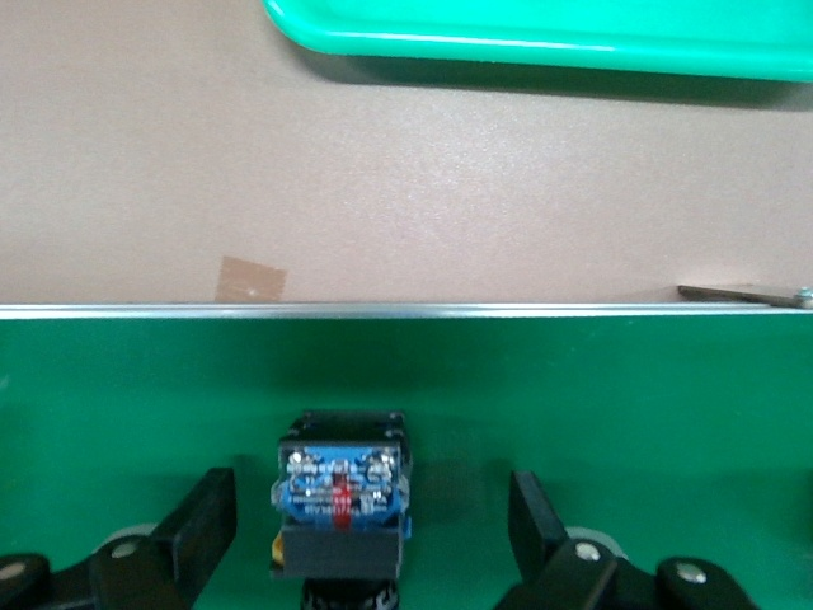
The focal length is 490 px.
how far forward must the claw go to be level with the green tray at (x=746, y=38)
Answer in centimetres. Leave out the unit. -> 5.4
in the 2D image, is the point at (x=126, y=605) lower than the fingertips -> yes
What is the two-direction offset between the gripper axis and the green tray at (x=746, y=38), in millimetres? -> right by 149, then up by 164
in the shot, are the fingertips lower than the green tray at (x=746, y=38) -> yes
